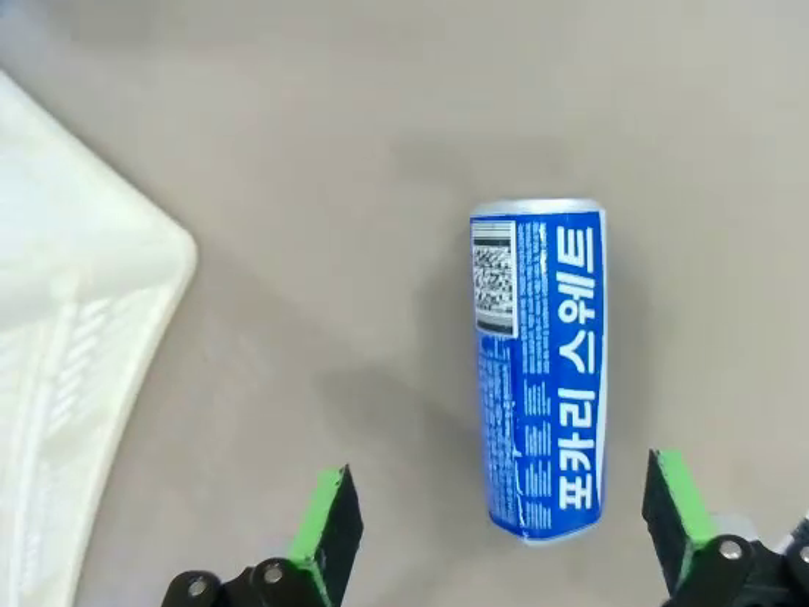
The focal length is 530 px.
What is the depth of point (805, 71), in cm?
20.3
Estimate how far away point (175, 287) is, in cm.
22.0
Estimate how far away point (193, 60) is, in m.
0.209
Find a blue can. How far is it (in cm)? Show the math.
Pixel: (539, 369)
Endpoints: (477, 372), (606, 369)
Size in the image = sqrt((606 - 477)^2 + (372 - 369)^2) = 129 px
True size ≈ 4.9 cm
Distance from the camera = focal length * true size / size in the image = 530 * 4.9 / 129 = 20.1 cm
